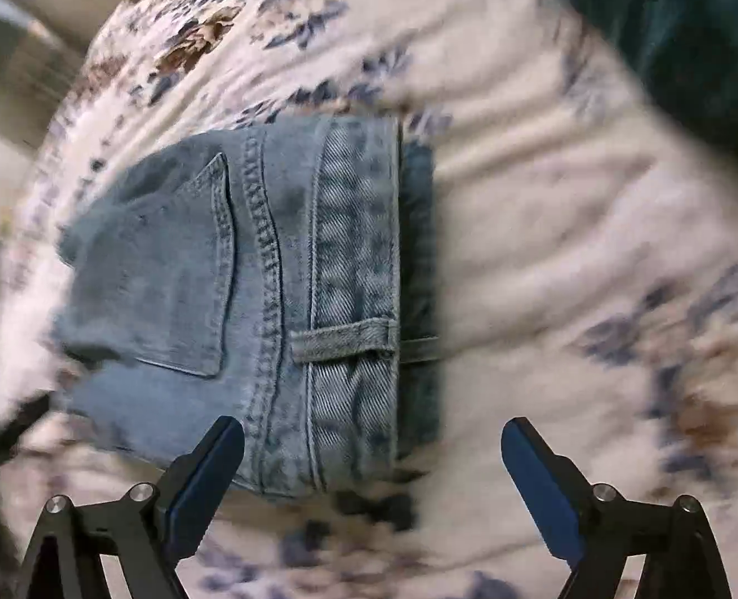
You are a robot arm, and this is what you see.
What depth would a depth sensor at the camera report for the surface at [506, 175], in inches? Round it. Digits only. -> 8
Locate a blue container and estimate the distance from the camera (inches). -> no blue container visible
Give me the range from the camera to the surface at [255, 214]. Answer in inches. Round it. Digits only. -> 6
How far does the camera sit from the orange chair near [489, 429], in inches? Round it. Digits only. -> no orange chair in this image
